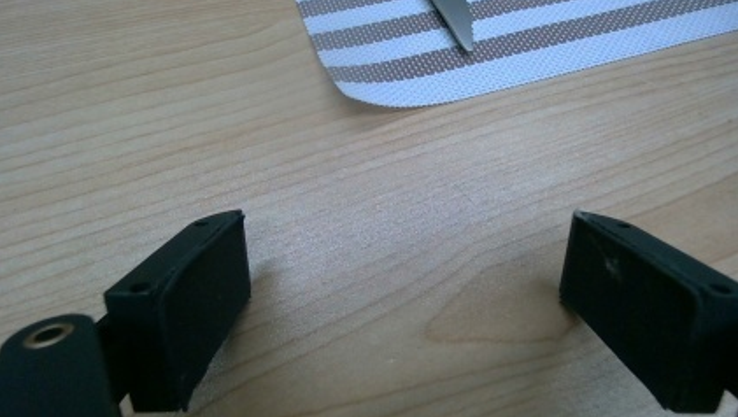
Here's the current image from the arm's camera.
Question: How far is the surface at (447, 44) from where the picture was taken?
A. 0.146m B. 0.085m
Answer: A

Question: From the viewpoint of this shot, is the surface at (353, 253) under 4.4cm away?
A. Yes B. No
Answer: B

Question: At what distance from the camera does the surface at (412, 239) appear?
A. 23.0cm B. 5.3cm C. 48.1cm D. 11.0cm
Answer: D

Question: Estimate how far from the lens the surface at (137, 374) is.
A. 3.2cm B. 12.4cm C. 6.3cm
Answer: C

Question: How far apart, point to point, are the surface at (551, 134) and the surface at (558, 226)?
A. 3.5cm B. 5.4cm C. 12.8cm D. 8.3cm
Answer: A

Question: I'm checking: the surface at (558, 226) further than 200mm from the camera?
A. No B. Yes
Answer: A

